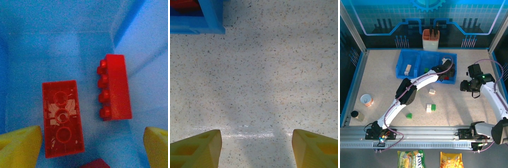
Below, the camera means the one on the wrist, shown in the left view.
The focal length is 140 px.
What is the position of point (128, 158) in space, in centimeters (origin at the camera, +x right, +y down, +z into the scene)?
(4.5, 7.5, 13.4)

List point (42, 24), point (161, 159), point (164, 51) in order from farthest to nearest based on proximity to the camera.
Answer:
1. point (42, 24)
2. point (164, 51)
3. point (161, 159)

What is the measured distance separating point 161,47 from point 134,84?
4.7 cm

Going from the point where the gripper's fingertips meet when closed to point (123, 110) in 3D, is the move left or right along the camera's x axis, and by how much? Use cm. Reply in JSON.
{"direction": "right", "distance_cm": 2.8}

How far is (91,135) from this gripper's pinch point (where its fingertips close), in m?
0.048

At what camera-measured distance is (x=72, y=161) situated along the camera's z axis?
128mm

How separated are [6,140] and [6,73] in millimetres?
91

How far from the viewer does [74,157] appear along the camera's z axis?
0.129 meters

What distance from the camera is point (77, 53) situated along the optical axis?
0.164 meters

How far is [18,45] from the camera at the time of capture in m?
0.159

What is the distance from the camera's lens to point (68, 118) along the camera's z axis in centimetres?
12.0

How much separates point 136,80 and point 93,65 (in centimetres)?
5.4

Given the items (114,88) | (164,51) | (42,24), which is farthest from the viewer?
(42,24)

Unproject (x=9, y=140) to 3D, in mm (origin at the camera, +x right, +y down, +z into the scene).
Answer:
(-38, 29, 71)

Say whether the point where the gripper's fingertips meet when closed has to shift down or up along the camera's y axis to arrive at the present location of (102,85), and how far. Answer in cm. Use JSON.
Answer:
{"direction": "up", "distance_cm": 3.3}

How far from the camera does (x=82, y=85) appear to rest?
0.152 meters

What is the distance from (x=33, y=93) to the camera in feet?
0.472

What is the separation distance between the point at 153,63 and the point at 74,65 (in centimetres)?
8.5

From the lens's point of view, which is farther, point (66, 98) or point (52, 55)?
point (52, 55)

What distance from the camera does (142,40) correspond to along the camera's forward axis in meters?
0.116

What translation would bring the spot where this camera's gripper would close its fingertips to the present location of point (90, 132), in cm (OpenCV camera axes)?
(0.1, 1.5, 4.5)

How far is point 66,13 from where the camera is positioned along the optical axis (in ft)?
0.471

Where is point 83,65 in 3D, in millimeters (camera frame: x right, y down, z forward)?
(-1, -22, 160)

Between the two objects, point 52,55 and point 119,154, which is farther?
point 52,55

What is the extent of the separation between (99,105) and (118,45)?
74 mm

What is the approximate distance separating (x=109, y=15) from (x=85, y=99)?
96 mm
